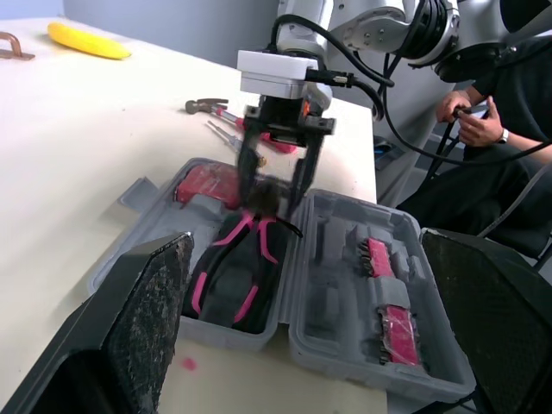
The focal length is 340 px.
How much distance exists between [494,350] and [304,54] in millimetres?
256

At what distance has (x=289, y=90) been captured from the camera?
0.769 feet

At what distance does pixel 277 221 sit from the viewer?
0.290 meters

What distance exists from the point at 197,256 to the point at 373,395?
0.481 ft

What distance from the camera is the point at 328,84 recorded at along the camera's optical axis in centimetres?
24.7

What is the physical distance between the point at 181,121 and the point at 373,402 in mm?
402

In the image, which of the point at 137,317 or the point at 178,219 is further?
the point at 178,219

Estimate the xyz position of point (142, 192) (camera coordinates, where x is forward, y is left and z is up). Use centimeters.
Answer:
(28.9, 11.7, 1.3)

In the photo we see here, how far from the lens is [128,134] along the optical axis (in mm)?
402

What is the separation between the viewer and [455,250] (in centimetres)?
8.6

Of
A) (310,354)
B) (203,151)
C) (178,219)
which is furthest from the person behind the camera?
(203,151)

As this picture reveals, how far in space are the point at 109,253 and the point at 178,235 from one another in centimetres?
16.9

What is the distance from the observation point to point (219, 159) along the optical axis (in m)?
0.396

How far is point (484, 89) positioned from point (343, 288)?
94.9 cm

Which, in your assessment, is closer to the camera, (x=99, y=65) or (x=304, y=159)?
(x=304, y=159)

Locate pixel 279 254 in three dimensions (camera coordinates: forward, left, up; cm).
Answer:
(26.5, 0.0, -3.6)

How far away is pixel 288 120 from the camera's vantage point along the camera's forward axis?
0.908 ft

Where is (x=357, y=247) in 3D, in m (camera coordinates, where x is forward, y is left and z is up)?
(0.296, -0.068, -0.035)

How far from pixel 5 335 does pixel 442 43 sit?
0.405 metres

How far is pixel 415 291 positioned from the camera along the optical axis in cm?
26.2

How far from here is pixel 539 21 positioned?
0.925 ft

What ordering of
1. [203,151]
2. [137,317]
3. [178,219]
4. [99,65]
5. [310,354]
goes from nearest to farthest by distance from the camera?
[137,317], [310,354], [178,219], [203,151], [99,65]

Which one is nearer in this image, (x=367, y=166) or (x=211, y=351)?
(x=211, y=351)
